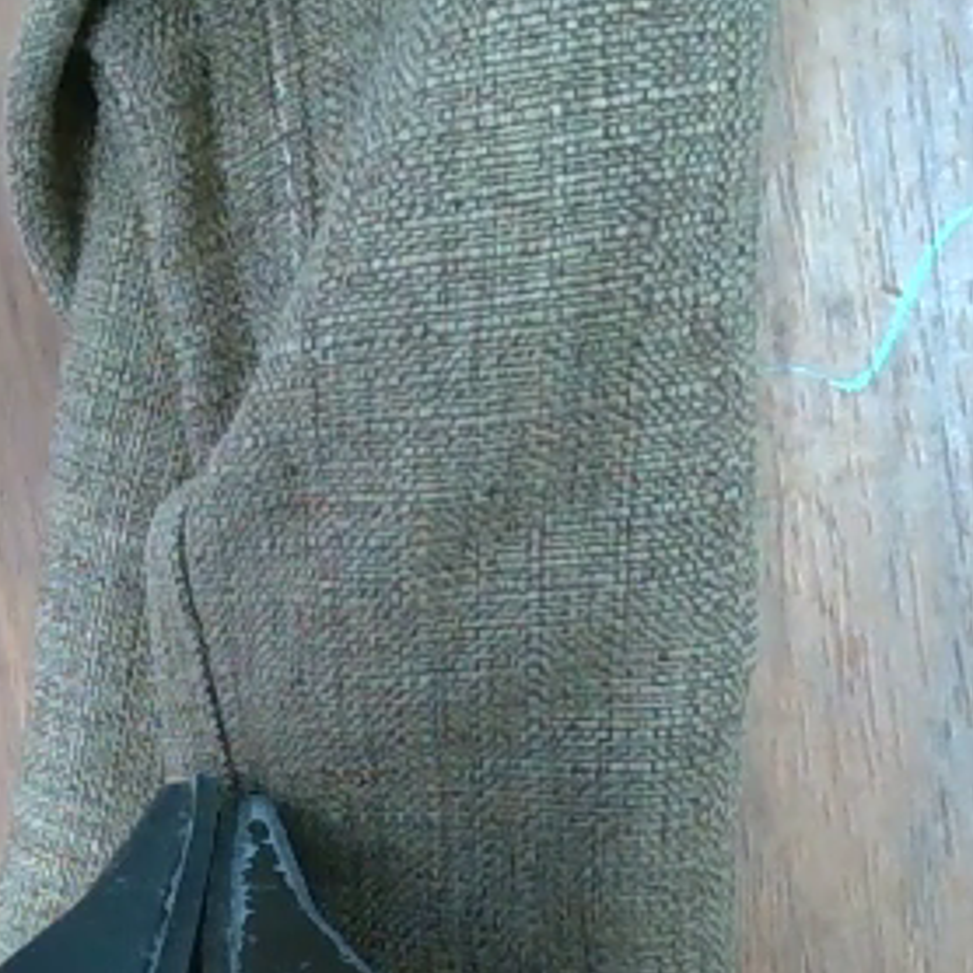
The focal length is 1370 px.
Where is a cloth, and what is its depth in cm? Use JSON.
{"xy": [386, 106], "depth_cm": 12.9}
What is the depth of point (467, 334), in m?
0.13
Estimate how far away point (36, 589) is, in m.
0.17
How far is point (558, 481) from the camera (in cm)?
12.8
